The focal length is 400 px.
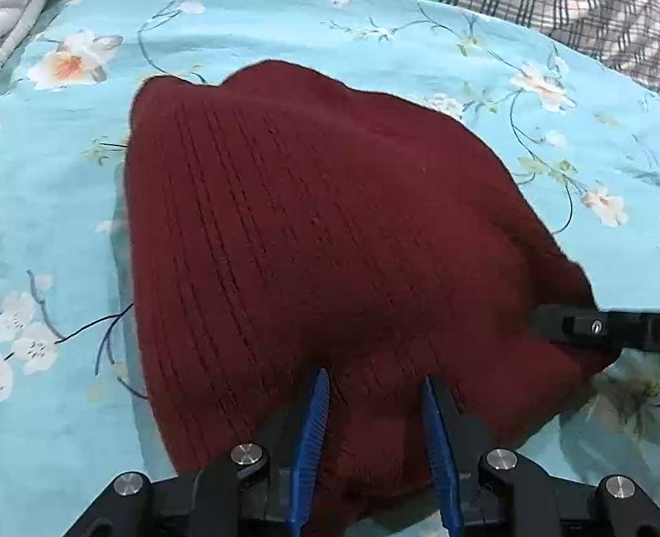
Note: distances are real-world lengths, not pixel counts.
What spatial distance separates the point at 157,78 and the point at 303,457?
247mm

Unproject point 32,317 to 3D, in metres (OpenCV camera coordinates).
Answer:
(-0.149, 0.022, 0.158)

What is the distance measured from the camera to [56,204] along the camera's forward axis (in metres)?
0.20

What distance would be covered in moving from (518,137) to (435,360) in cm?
36.6

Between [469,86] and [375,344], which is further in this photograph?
[469,86]

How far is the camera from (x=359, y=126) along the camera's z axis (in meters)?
0.22

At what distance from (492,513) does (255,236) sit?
10.2 cm

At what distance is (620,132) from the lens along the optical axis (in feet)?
1.50

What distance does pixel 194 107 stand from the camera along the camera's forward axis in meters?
0.17

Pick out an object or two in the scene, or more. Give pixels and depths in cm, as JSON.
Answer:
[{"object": "dark red ribbed knit sweater", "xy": [317, 247], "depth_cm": 12.7}]

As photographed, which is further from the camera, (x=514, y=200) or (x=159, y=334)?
(x=514, y=200)

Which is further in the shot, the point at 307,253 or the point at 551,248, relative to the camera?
the point at 551,248

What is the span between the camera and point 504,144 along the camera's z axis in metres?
0.39

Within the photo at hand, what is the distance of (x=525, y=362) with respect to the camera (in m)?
0.16

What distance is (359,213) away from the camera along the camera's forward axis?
0.14 meters

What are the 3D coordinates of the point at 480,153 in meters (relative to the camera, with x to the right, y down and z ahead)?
(0.097, -0.076, 0.243)

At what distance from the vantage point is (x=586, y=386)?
192 mm

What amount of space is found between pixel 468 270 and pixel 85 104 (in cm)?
32.8
